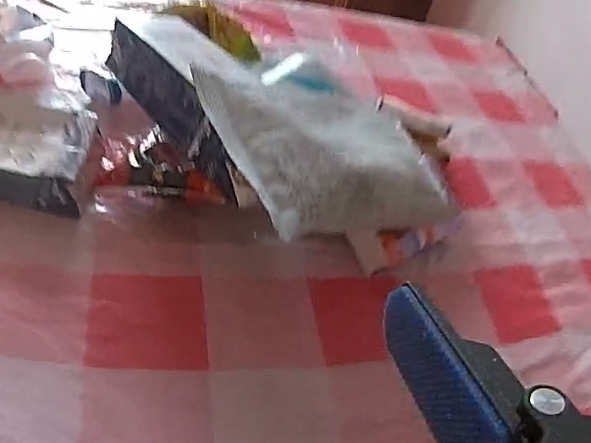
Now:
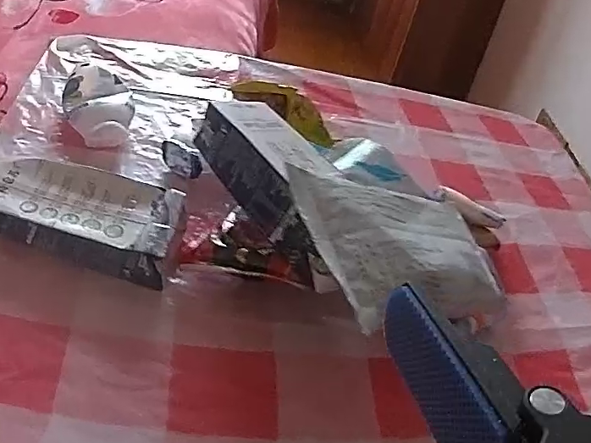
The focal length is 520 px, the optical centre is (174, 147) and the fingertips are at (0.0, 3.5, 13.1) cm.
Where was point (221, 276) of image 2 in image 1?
[140, 198]
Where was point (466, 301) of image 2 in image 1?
[409, 210]
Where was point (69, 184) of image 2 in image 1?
out of view
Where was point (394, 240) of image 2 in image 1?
[316, 140]
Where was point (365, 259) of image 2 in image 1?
[283, 161]
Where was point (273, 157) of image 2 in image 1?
[180, 65]
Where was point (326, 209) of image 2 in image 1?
[237, 112]
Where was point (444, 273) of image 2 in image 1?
[377, 175]
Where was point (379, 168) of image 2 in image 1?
[309, 81]
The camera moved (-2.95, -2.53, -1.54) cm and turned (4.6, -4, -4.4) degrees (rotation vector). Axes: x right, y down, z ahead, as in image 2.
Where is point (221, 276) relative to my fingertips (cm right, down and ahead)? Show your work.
In image 1: (140, 198)
Lens distortion: small
With the camera's turn undone = (140, 198) rotated by (-4.6, 4, 4.4) degrees = (171, 239)
Shift in x = 171 - 221 = -50 px
Pixels from centre = 171 - 174 = -3 px
Depth = (focal length · move right - pixels from centre · move ahead) / shift = (520 · (-2.95) - (-3) · (-1.54)) / (-50) = (-1534 - 4.62) / (-50) = -1538.62 / (-50) = 30.8 cm
Right of the camera ≈ 2.9 cm
Down from the camera ≈ 7.9 cm
Offset = (right, down, depth) - fingertips = (2.9, 7.9, 30.8) - (0.0, 3.5, 13.1) = (2.9, 4.4, 17.7) cm
Would the fingertips close on that exact spot? no
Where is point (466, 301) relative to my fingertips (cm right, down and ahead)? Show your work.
In image 1: (409, 210)
Lens distortion: too large to triangulate
Depth ≈ 23.9 cm
Right of the camera ≈ 15.7 cm
Down from the camera ≈ 8.3 cm
Offset = (right, down, depth) - fingertips = (15.7, 8.3, 23.9) - (0.0, 3.5, 13.1) = (15.7, 4.8, 10.8) cm
Would the fingertips close on that exact spot? no
